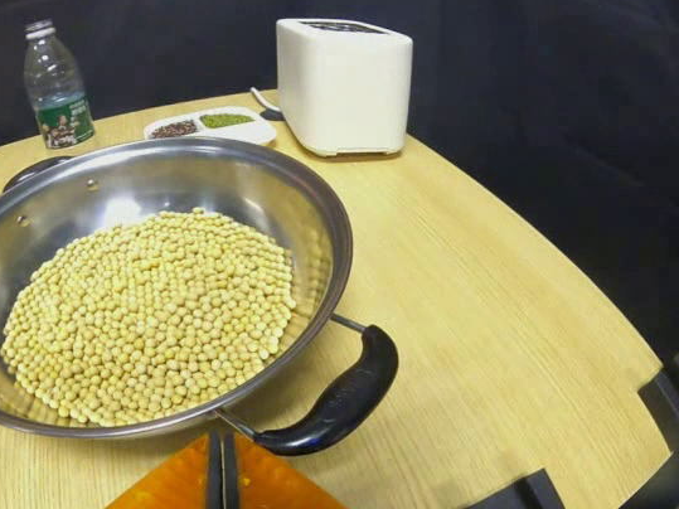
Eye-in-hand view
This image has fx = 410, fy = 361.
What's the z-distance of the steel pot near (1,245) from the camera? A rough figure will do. approx. 22 centimeters
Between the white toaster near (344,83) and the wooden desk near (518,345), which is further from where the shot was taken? the white toaster
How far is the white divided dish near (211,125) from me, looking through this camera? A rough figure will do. approx. 52 centimeters
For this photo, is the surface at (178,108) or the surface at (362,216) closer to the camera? the surface at (362,216)
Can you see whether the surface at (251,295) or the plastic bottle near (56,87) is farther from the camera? the plastic bottle near (56,87)
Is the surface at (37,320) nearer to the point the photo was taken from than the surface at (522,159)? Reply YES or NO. YES
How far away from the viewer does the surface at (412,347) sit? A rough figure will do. approx. 26 centimeters
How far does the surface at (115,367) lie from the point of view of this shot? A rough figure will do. approx. 20 centimeters
